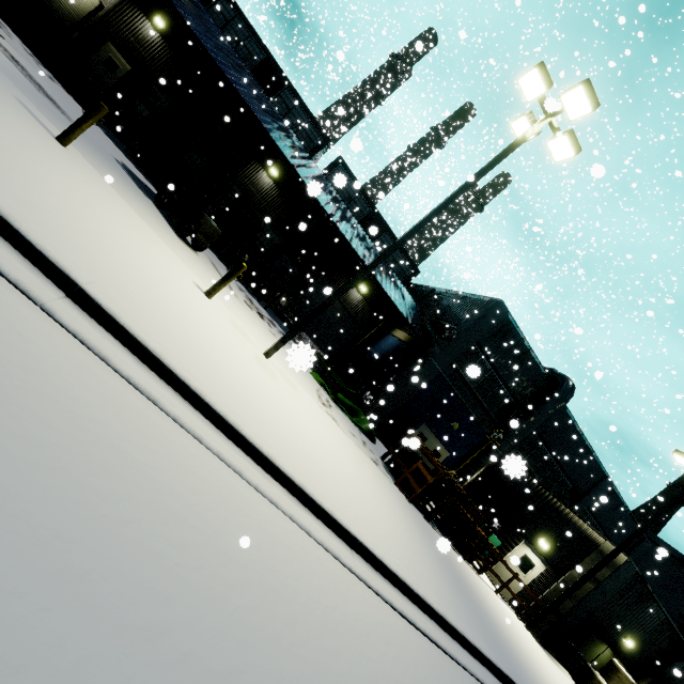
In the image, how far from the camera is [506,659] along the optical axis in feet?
24.6

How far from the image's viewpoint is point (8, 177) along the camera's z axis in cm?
394

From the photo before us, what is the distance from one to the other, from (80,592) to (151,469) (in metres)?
1.14

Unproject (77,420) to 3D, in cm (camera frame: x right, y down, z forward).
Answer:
(-208, 62, 269)

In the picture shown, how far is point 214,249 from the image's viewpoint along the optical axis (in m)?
16.9

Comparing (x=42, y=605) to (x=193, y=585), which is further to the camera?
(x=193, y=585)

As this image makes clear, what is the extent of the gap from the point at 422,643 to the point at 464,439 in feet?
55.2

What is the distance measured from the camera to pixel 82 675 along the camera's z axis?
1.63 metres

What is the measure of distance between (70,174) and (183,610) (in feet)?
23.2

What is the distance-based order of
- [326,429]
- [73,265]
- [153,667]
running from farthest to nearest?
[326,429] → [73,265] → [153,667]

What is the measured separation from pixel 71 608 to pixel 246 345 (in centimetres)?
639

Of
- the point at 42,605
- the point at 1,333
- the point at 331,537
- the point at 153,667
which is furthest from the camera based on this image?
the point at 331,537

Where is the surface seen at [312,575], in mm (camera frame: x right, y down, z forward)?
(-336, 2673, 3914)

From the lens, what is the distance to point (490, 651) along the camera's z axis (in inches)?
266

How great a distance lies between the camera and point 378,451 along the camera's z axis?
1573 centimetres

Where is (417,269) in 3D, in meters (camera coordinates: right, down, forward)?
(6.25, -5.99, 28.38)

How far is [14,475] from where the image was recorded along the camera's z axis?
202cm

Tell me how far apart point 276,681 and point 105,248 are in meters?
5.42

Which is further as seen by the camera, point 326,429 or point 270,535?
point 326,429

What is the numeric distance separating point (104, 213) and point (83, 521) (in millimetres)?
5811

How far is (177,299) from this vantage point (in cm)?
607

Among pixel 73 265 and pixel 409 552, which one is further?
pixel 409 552

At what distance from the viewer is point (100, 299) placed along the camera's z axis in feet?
12.2
